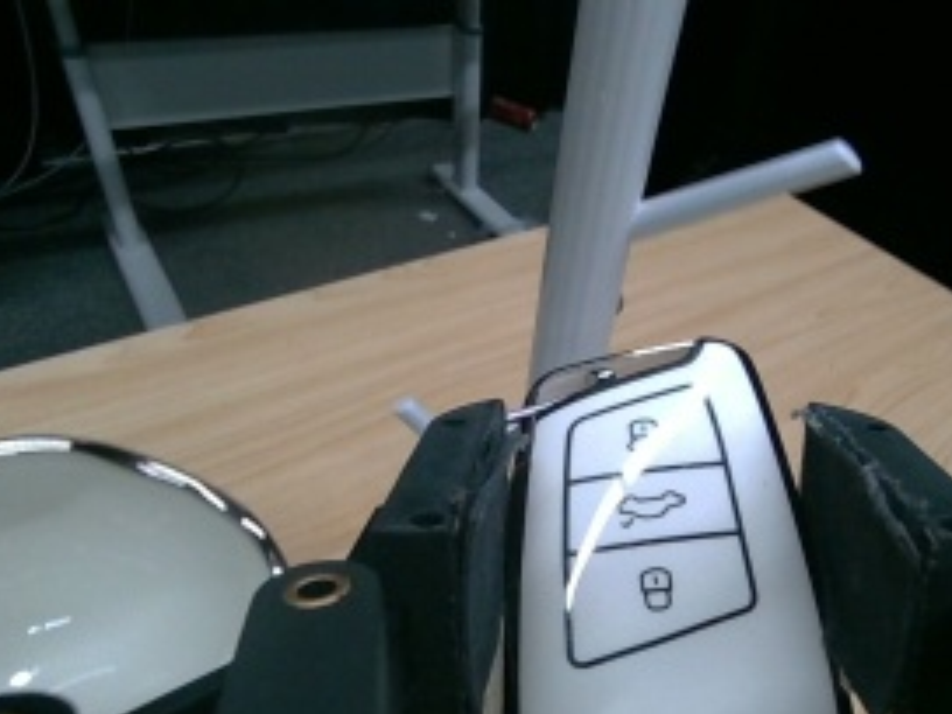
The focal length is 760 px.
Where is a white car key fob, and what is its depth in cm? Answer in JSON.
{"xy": [677, 708], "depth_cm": 8.2}
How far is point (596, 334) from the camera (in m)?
0.186
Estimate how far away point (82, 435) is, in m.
0.349
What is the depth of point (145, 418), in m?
0.363
